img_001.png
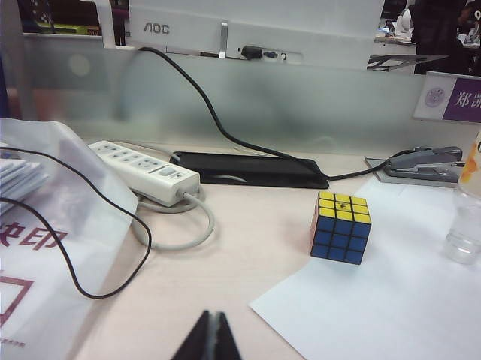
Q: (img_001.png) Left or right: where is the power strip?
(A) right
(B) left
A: (B)
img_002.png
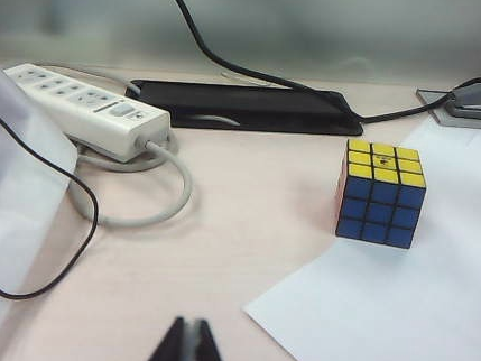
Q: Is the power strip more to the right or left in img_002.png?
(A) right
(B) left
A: (B)
